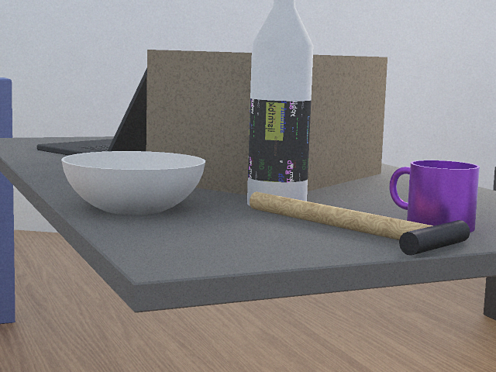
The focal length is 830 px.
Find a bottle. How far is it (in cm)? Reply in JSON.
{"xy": [280, 105], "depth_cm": 115.3}
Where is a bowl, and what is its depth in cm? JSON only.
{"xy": [133, 184], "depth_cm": 105.1}
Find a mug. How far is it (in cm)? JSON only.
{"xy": [439, 191], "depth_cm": 104.6}
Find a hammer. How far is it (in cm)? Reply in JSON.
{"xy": [366, 222], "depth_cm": 102.2}
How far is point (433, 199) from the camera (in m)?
1.050
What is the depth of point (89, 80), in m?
4.432
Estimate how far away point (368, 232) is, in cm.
102.6
